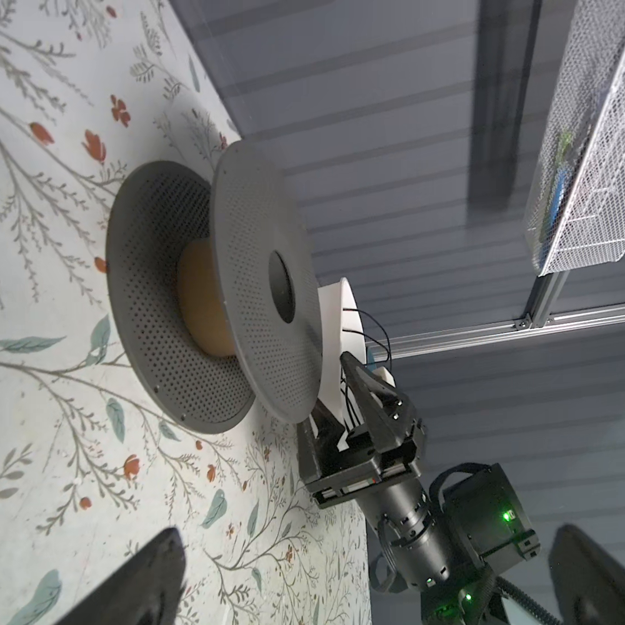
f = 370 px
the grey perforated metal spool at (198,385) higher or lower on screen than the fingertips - Higher.
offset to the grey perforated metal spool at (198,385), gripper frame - Left by 4.8 inches, then down by 2.6 inches, then forward by 6.7 inches.
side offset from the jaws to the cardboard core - Left by 4.5 inches.
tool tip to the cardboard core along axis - 7.3 inches.
